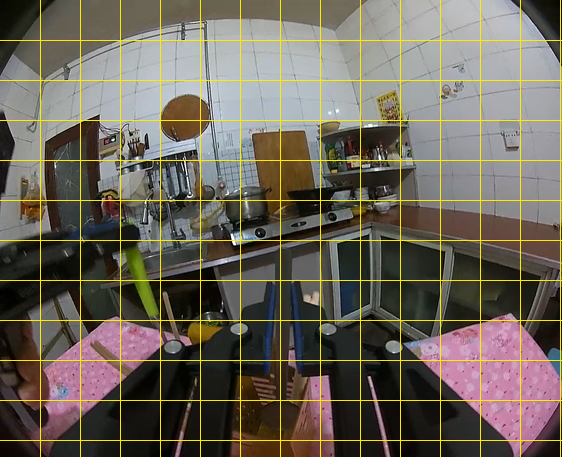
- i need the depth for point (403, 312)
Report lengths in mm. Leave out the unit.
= 1082
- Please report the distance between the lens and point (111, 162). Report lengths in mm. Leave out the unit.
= 1151
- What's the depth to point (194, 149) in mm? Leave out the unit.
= 1285
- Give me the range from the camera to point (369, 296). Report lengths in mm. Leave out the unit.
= 1321
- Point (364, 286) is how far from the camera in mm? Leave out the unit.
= 1292
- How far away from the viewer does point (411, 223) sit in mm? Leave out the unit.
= 1020
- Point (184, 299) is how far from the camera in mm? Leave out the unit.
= 1171
